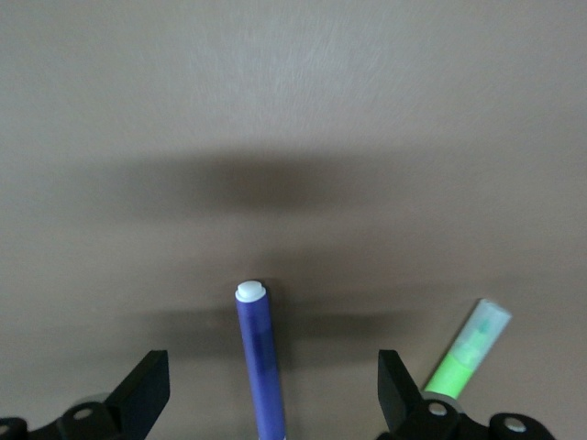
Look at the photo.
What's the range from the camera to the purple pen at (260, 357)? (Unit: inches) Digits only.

7.3

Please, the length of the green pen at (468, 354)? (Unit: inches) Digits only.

2.3

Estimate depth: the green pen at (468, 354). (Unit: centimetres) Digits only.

18.9

